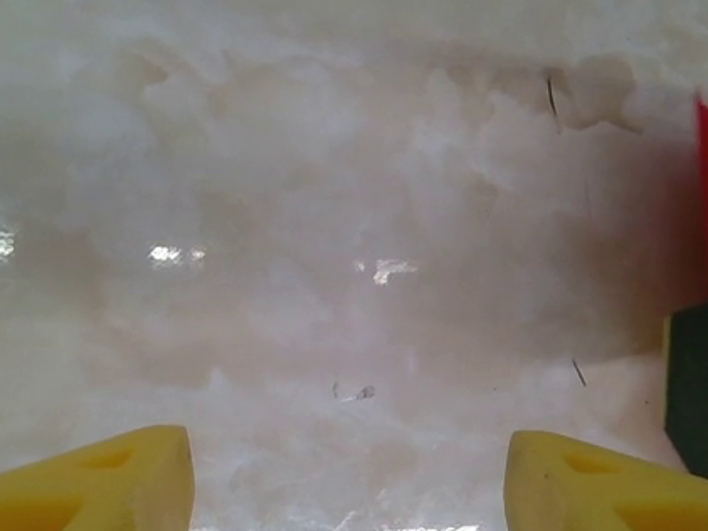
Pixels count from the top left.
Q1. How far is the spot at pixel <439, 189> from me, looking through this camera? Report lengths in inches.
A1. 8.0 inches

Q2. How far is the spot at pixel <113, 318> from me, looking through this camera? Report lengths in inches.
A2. 6.7 inches

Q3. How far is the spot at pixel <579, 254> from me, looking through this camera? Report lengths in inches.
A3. 8.8 inches

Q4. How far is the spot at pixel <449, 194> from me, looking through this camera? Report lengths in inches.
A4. 8.0 inches

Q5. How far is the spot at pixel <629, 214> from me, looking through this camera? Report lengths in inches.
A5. 9.1 inches

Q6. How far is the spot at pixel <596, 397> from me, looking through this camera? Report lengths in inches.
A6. 8.9 inches

